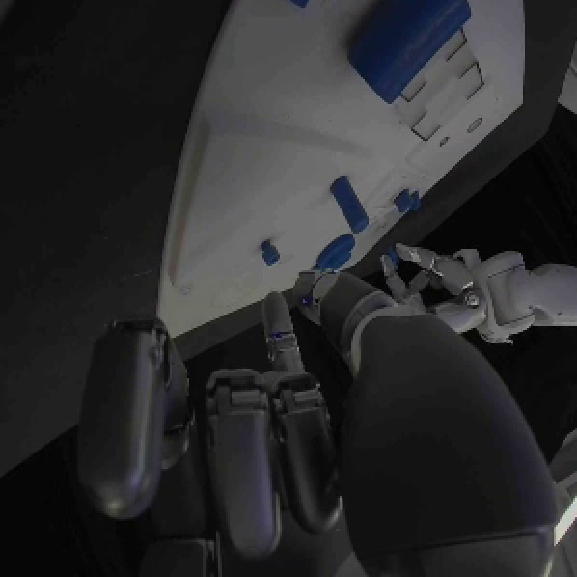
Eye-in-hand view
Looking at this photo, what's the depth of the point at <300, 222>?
~22.8 cm
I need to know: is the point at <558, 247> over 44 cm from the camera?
yes
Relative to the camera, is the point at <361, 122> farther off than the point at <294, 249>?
no
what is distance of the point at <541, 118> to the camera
~33.4 cm
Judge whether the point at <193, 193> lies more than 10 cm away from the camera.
yes
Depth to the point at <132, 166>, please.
~12.2 cm
